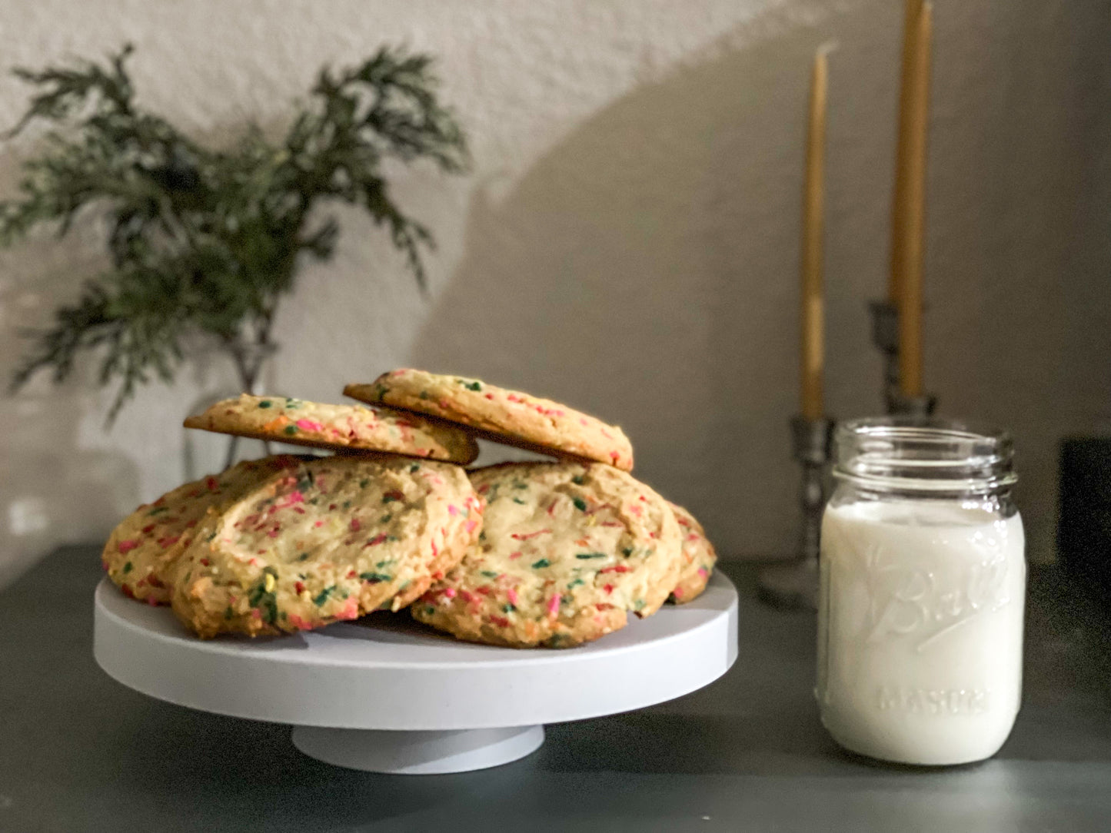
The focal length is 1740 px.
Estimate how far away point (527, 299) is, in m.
1.066
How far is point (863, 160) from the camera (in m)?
1.041
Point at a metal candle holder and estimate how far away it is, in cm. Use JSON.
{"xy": [813, 503], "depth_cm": 94.8}
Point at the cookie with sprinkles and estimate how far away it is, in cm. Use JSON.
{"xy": [324, 544], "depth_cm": 63.7}
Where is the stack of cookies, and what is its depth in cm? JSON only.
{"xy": [414, 521], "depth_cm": 62.6}
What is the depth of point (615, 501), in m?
0.666
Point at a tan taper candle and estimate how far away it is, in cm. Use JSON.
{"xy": [814, 243], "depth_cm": 92.6}
